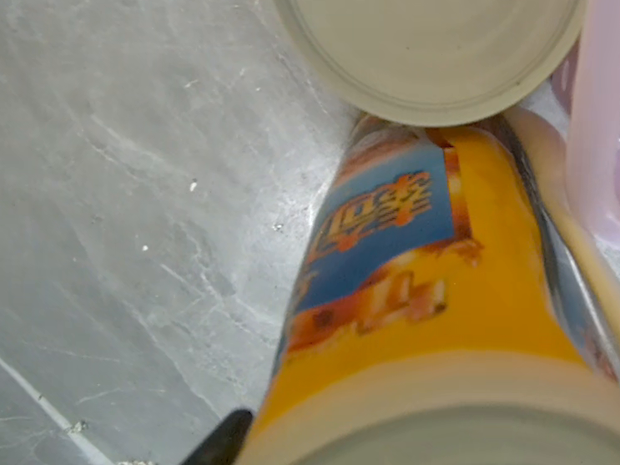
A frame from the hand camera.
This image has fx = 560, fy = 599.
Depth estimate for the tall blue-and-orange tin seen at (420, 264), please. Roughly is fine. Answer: 4 in
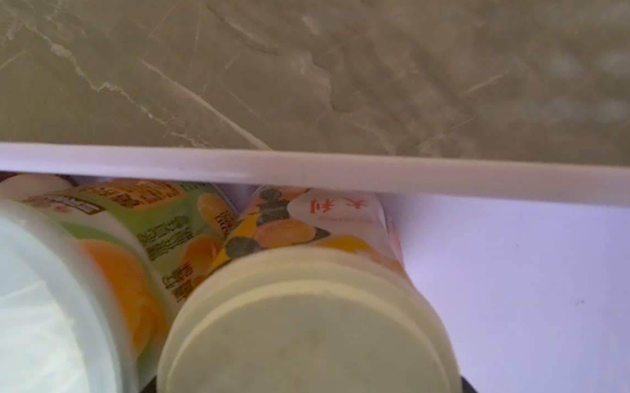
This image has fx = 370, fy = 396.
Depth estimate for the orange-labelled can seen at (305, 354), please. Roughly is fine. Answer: 3 in
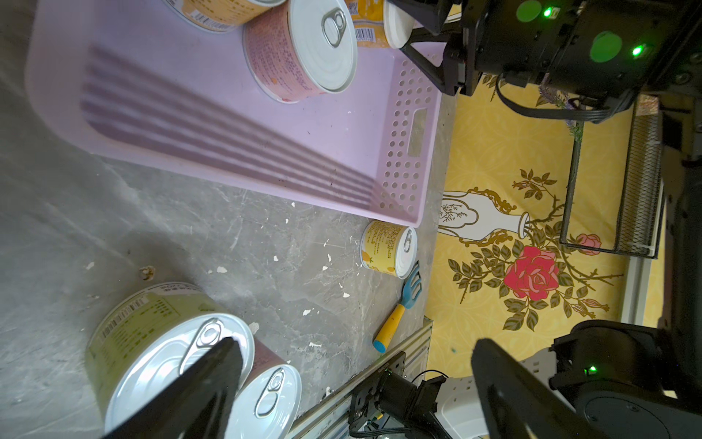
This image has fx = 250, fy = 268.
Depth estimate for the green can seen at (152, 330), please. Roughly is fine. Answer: 5 in
